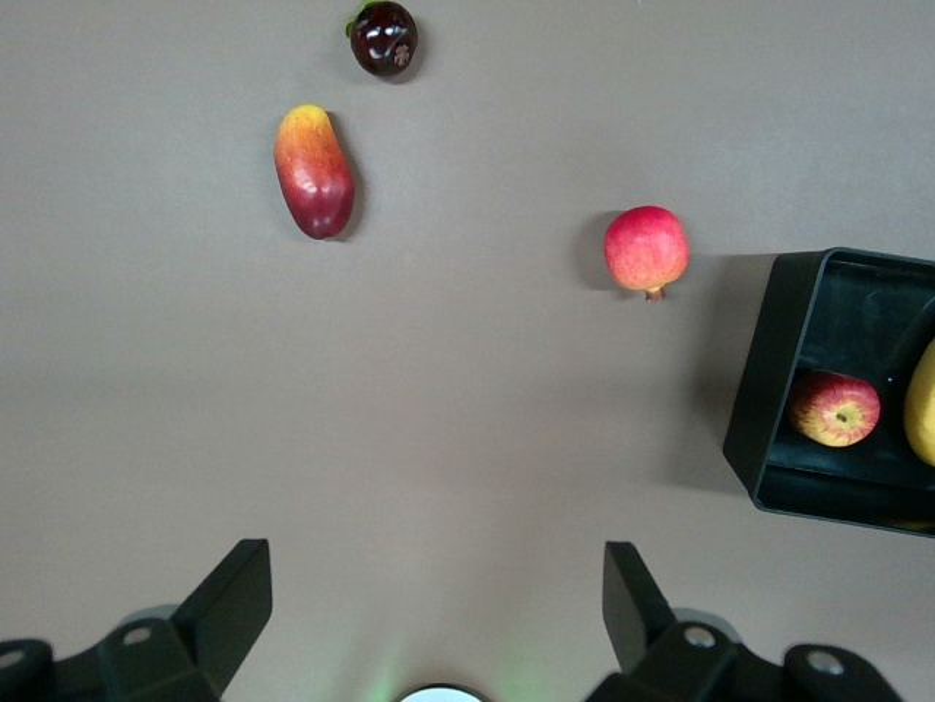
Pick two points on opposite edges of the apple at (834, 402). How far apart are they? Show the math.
True size ~ 7.0 cm
Edge pixels: (826, 445), (840, 373)
Size in the image = sqrt((840 - 826)**2 + (445 - 373)**2) = 73 px
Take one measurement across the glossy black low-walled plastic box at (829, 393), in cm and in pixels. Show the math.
True size ~ 25.5 cm
Edge pixels: (829, 250), (829, 518)
Size in the image = 518 - 250 = 268 px
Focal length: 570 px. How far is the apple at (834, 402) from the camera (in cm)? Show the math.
Distance = focal length * true size / size in the image = 570 * 7.0 / 73 = 54.7 cm
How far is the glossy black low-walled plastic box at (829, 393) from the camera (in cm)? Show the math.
Distance = focal length * true size / size in the image = 570 * 25.5 / 268 = 54.2 cm
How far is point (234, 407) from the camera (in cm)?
63.1
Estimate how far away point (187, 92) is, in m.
0.554
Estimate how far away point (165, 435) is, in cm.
64.3
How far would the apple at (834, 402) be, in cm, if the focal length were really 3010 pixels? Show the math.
Distance = focal length * true size / size in the image = 3010 * 7.0 / 73 = 288.6 cm
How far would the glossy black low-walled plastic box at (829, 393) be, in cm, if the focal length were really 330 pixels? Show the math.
Distance = focal length * true size / size in the image = 330 * 25.5 / 268 = 31.4 cm
